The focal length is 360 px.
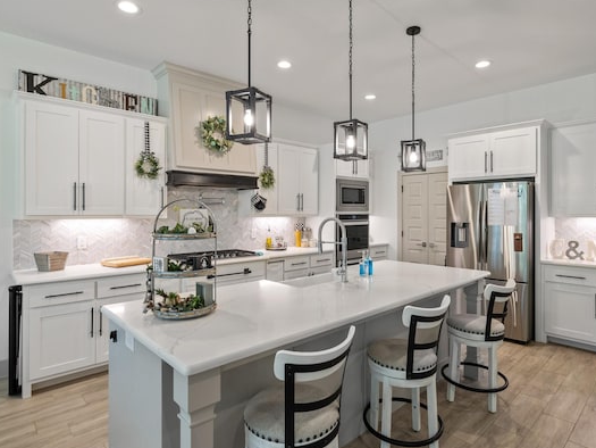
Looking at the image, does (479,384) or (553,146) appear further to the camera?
(553,146)

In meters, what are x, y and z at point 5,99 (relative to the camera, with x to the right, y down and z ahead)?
(-2.62, -1.12, 3.38)

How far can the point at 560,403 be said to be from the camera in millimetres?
2673

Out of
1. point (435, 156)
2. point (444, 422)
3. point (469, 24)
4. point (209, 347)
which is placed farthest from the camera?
point (435, 156)

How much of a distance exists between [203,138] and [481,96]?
3717 mm

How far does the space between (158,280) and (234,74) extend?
9.66ft

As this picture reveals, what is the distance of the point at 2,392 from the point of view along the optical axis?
3141 mm

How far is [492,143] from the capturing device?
4.25 meters

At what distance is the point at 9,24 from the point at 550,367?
574 cm

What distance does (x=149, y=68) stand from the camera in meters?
3.98

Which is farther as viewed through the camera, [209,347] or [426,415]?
[426,415]

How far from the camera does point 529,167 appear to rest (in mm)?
3949

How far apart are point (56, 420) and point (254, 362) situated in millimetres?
1923

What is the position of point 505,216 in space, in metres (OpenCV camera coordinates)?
(2.42, -0.09, 4.00)

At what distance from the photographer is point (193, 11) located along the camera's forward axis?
2.85 m

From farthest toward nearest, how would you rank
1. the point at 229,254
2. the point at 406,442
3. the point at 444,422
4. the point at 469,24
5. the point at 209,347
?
the point at 229,254, the point at 469,24, the point at 444,422, the point at 406,442, the point at 209,347

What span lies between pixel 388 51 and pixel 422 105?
1927mm

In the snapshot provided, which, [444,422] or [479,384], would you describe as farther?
[479,384]

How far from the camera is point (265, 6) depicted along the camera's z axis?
2748 millimetres

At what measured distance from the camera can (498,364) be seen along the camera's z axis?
340cm

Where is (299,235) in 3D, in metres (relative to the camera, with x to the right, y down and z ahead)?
(0.03, 0.17, 5.26)

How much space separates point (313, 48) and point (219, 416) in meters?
3.15

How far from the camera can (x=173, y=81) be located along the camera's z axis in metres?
3.90
